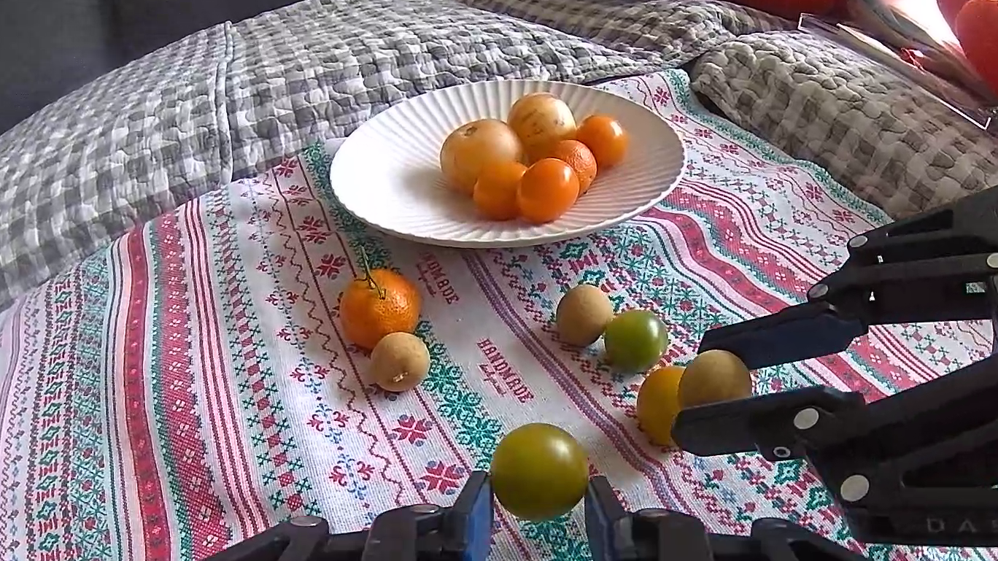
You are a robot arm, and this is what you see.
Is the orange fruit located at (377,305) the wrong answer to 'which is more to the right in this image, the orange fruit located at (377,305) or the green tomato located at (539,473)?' yes
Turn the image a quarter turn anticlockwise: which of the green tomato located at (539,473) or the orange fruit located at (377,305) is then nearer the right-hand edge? the green tomato
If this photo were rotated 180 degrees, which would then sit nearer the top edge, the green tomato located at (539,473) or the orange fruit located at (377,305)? the green tomato
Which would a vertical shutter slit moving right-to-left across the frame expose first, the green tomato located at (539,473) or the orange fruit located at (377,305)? the green tomato
